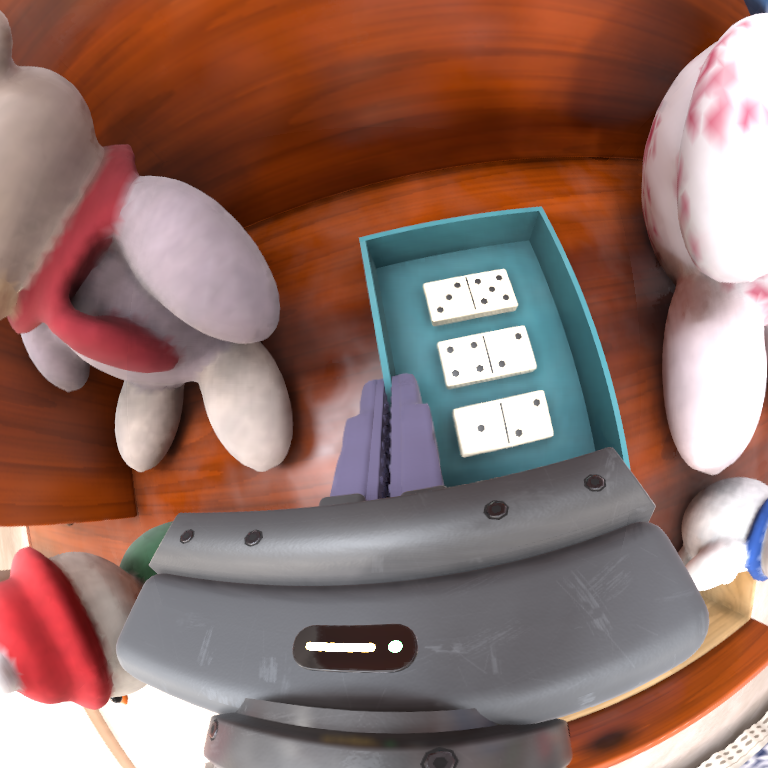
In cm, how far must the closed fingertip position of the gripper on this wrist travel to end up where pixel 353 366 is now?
5.9

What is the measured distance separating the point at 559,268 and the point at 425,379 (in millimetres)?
93

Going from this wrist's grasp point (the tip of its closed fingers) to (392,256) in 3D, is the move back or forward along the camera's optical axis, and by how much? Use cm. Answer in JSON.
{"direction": "forward", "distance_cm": 2.5}

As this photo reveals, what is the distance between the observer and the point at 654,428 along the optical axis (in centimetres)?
16.1

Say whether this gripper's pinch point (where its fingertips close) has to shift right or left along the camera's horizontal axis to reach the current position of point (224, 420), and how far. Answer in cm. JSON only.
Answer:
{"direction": "left", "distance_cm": 9.0}

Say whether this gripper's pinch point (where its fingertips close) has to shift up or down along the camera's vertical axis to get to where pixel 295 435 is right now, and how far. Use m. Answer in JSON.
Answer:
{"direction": "down", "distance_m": 0.027}

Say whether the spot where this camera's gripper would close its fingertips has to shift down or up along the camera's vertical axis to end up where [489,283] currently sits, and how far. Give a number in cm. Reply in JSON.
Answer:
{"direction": "up", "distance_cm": 6.0}

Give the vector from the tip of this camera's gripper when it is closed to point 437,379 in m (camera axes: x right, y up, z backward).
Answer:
(0.023, 0.008, -0.015)

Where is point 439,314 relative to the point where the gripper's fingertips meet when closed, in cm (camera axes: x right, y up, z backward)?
(2.5, 4.1, -1.3)

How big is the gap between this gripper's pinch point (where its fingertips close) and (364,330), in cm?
7.0

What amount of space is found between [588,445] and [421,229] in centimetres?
14.3

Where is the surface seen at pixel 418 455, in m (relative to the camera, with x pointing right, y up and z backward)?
(0.010, -0.021, -0.094)

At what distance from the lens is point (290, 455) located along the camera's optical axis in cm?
19.9

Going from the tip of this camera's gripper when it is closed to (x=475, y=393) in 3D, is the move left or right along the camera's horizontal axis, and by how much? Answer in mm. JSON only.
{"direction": "right", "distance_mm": 42}

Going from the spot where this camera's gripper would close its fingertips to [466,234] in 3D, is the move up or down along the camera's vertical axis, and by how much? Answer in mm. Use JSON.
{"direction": "up", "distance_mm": 88}

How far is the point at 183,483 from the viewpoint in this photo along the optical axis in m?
0.21

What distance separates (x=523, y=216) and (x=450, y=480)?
5.76 inches

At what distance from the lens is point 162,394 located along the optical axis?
189 millimetres

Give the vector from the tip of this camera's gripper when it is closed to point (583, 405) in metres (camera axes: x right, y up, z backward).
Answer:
(0.101, -0.006, 0.002)

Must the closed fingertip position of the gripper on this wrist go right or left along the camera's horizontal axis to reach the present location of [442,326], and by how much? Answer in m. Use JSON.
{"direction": "right", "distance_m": 0.027}
